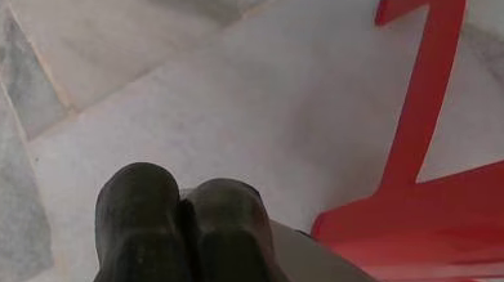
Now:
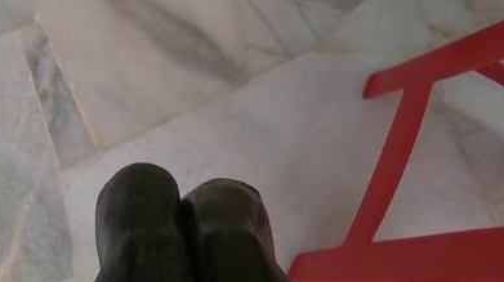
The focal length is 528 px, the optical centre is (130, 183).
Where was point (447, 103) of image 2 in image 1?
[473, 23]
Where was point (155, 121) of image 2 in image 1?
[135, 73]
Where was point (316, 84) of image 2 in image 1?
[320, 14]
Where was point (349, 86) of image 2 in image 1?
[358, 13]
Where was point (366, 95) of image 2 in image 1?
[379, 22]
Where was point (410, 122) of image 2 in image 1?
[445, 37]
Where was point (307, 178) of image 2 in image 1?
[320, 124]
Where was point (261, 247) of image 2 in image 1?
on the gripper
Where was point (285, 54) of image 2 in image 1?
out of view
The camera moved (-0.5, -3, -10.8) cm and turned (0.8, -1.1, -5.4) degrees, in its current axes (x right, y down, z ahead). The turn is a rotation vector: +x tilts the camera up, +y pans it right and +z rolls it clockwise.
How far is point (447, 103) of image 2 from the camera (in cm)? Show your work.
Same point in image 1: (473, 23)
Lens distortion: too large to triangulate
Depth ≈ 70.0 cm
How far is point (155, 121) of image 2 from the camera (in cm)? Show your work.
Same point in image 1: (135, 73)
Lens distortion: small
Corrected for the turn = (135, 73) rotated by (-0.8, 1.1, 5.4) degrees = (155, 82)
Shift in y = 82 - 121 = -39 px
Pixels from centre = 82 - 183 = -101 px
Depth = (focal length * move down - pixels from centre * move ahead) / shift = (528 * (-3) - (-101) * (-10.8)) / (-39) = (-1584 - 1090.8) / (-39) = -2674.8 / (-39) = 68.6 cm
